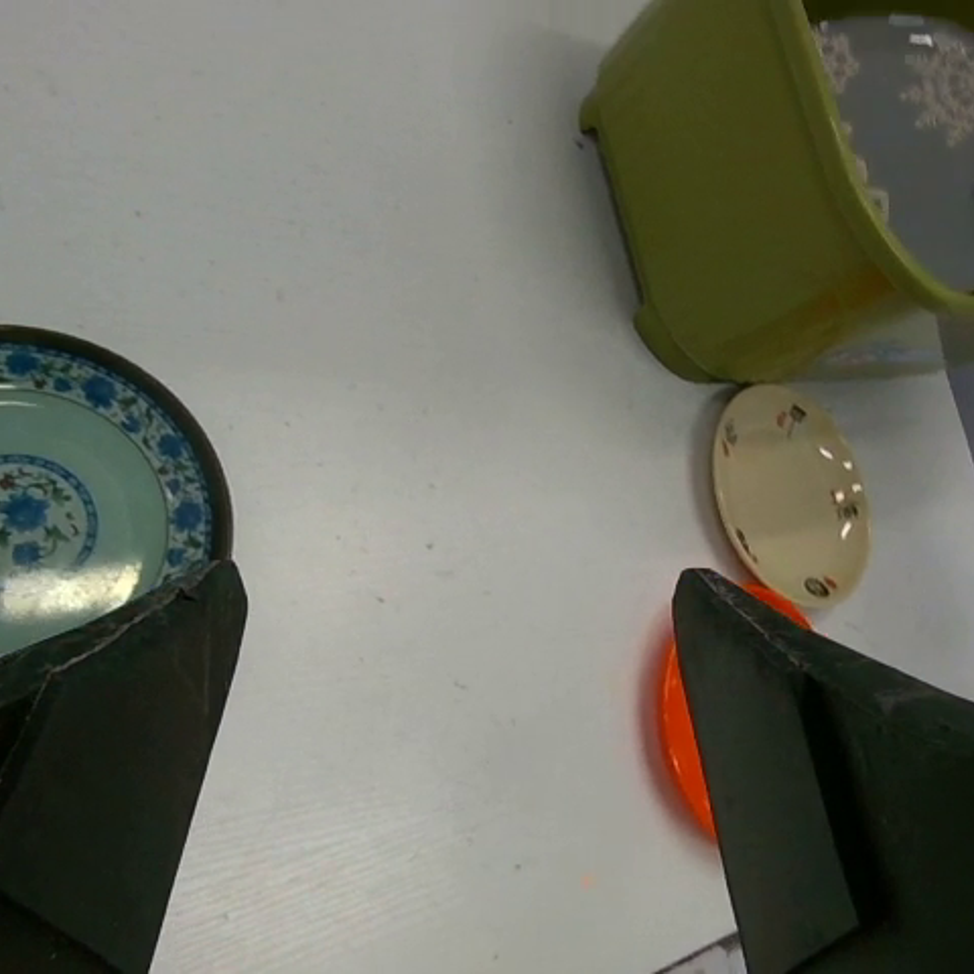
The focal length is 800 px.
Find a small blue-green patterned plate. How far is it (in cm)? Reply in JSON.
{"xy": [37, 485], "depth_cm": 30.0}
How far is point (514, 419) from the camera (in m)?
0.433
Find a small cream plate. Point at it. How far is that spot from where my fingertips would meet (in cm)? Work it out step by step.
Where the fingertips would meet: at (455, 584), depth ≈ 14.9 cm
Small cream plate: at (790, 485), depth ≈ 53.8 cm
Forward = object depth - fingertip depth = 53.8 - 14.9 = 38.9 cm
Right of the fingertips ≈ 21.3 cm
Down from the fingertips ≈ -2.3 cm
Distance = √(forward² + right² + down²) = √(38.9² + 21.3² + (-2.3)²) = 44.4 cm
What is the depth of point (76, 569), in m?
0.300
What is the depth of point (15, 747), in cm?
8.1
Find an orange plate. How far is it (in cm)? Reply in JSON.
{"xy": [668, 711], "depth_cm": 42.5}
